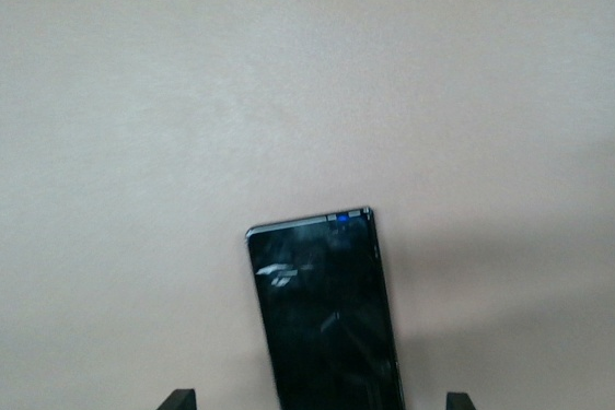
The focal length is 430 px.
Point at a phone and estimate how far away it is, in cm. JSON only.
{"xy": [317, 264], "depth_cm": 23.4}
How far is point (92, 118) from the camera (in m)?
0.231
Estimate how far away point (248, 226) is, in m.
0.240
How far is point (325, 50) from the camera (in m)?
0.229
